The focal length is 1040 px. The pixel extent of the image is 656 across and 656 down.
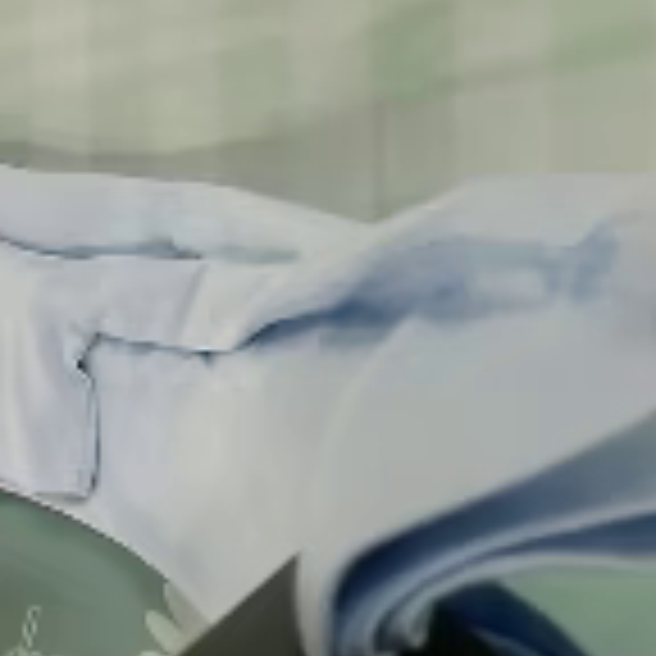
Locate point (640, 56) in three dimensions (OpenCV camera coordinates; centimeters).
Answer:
(11.3, -9.8, 38.4)

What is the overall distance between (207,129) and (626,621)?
0.28 meters

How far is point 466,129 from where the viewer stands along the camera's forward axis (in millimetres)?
420

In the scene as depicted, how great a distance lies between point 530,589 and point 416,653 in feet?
0.89

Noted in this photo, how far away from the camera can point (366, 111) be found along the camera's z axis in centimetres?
44.3

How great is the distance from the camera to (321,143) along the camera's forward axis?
454mm

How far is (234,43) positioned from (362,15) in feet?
0.22

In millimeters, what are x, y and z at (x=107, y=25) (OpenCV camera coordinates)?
(-108, -147, 516)

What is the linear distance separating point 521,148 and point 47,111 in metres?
0.26

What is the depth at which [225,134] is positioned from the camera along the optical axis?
1.577 feet

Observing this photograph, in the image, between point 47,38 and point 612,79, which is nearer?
point 612,79

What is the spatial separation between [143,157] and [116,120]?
0.083ft

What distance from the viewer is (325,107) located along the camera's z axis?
0.45 meters

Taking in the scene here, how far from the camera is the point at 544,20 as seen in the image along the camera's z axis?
15.83 inches

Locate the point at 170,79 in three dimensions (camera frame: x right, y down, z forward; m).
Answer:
(-0.074, -0.117, 0.497)

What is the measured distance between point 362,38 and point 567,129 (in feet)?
0.33

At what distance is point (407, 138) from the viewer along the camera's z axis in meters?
0.43

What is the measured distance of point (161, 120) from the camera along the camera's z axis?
1.639 feet

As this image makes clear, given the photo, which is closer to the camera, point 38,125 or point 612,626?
point 612,626

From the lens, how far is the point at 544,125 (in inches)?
15.88
